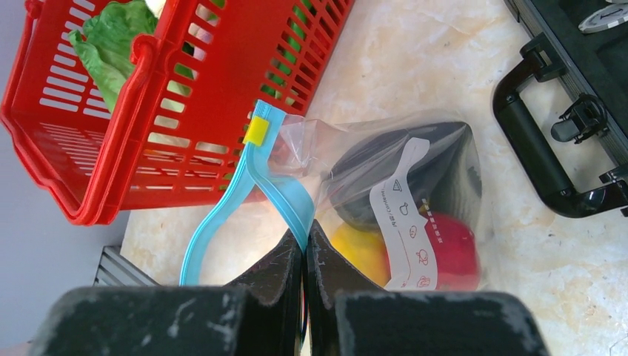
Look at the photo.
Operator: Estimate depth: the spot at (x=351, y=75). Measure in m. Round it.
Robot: About 0.42 m.
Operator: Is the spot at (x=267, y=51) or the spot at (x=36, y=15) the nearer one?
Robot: The spot at (x=267, y=51) is nearer the lens.
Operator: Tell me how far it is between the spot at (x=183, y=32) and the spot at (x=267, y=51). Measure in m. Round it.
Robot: Close to 0.11 m.
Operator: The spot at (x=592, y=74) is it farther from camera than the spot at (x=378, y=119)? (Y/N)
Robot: N
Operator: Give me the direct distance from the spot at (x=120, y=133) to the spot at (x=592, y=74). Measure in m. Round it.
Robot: 0.36 m or so.
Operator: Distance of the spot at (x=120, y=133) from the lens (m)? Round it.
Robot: The spot at (x=120, y=133) sits about 0.24 m away.
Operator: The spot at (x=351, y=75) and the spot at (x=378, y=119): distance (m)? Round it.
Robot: roughly 0.08 m
